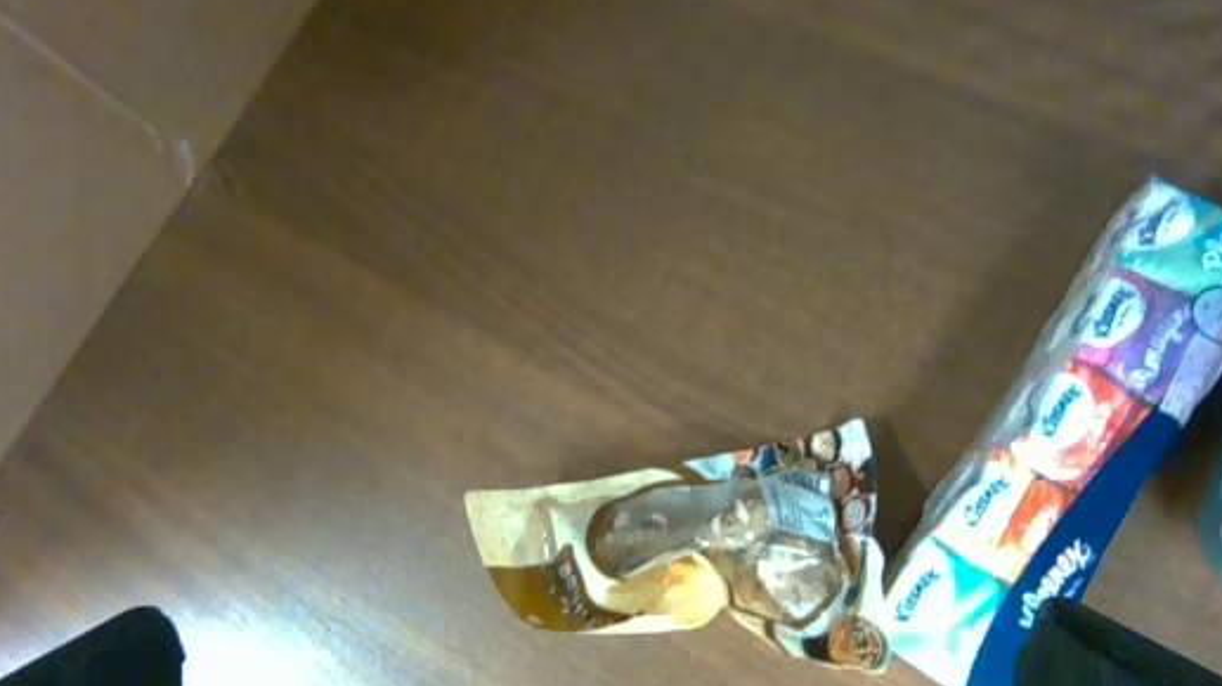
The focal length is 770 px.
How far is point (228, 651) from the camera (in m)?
0.460
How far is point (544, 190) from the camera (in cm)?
50.7
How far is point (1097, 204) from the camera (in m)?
0.441
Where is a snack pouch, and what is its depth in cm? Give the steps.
Position in the image: (1183, 277)
Edges: (931, 677), (1219, 208)
Apparent size = √((1219 − 931)² + (677 − 208)²) = 550 px
Real size ≈ 26.5 cm
Depth = focal length × real size ÷ apparent size = 770 × 26.5 ÷ 550 = 37.1 cm
